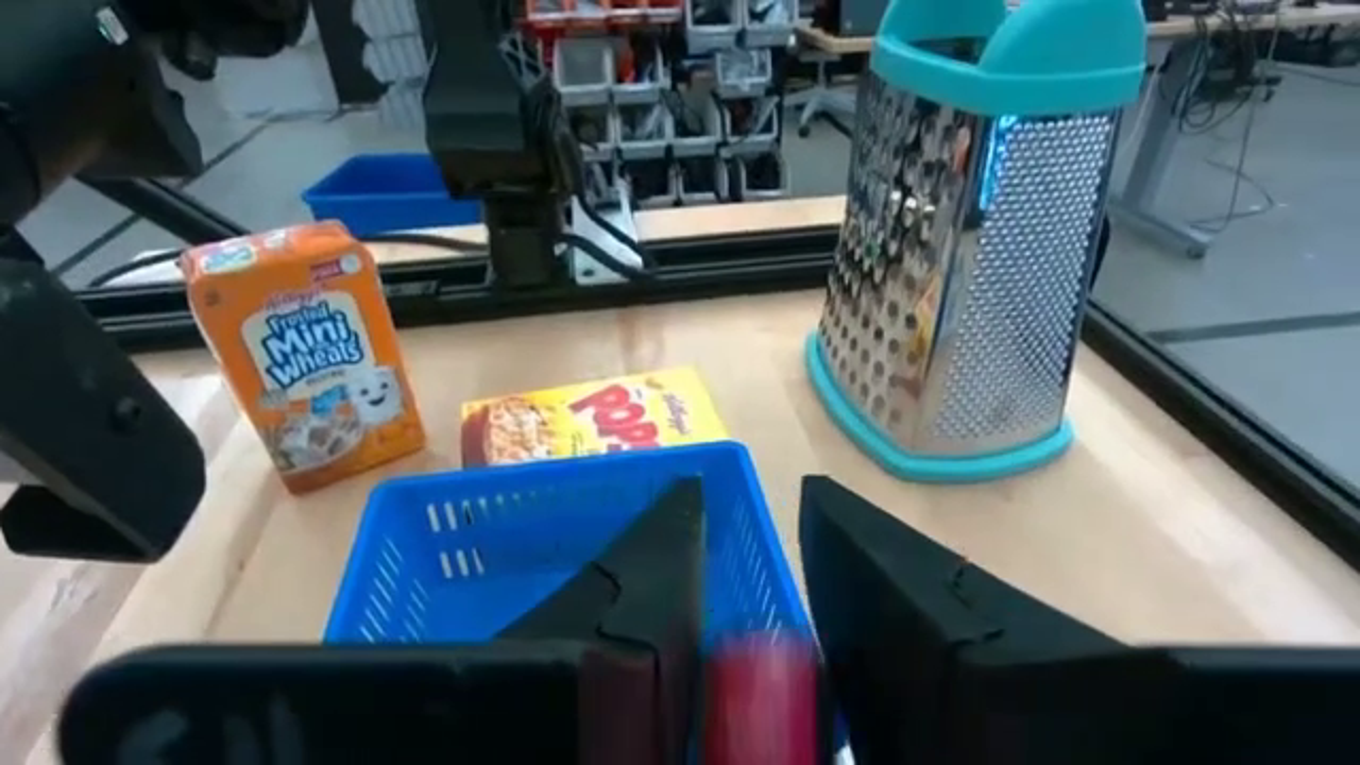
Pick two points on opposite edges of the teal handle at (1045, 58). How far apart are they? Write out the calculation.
Real size: about 11.2 cm
Endpoints: (872, 58), (1144, 58)
Apparent size = 1144 - 872 = 272 px
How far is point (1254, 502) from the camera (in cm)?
32.9
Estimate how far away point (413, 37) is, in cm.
221.5
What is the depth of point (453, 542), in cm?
29.0
